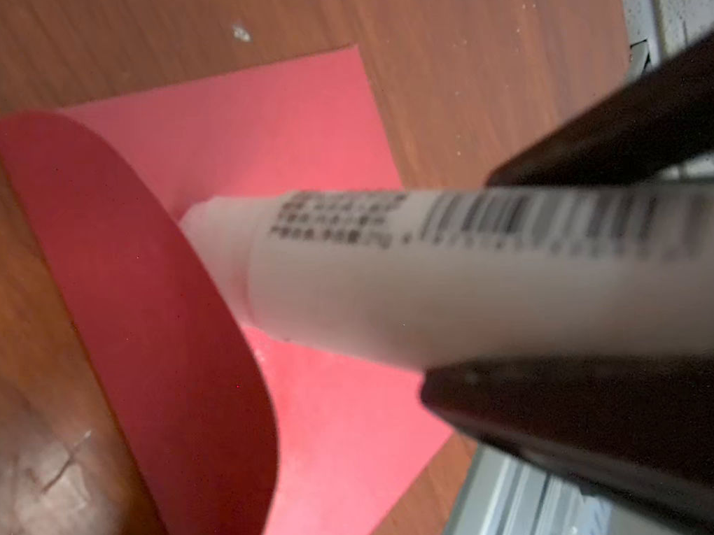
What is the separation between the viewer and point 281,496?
105 mm

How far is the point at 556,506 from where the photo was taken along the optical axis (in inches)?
9.70

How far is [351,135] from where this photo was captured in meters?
0.14

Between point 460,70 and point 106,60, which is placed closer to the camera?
point 106,60

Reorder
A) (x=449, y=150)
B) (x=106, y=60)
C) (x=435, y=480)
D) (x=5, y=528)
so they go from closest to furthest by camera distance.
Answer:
(x=5, y=528) → (x=106, y=60) → (x=435, y=480) → (x=449, y=150)

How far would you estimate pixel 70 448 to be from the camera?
2.58 inches

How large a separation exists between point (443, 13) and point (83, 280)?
172mm

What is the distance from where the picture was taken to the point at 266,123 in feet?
0.37

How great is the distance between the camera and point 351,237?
0.07 meters

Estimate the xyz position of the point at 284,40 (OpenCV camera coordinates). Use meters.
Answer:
(-0.019, -0.052, 0.122)

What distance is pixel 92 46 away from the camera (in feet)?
0.26

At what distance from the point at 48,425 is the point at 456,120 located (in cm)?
17.5

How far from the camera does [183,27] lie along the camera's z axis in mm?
97

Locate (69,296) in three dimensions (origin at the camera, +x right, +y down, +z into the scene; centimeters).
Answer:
(-4.6, 0.4, 6.7)

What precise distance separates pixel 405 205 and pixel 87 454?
6.3cm

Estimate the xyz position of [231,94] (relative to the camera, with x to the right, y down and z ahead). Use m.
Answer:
(-0.028, -0.036, 0.106)

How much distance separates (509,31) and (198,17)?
189 millimetres

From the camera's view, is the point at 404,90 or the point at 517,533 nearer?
the point at 404,90

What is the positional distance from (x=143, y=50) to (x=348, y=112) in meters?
0.07

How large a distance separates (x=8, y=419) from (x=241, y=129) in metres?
0.07

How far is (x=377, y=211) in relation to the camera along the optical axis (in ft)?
0.24

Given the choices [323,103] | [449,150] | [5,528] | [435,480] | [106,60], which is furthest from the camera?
[449,150]

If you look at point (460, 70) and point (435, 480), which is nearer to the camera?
point (435, 480)
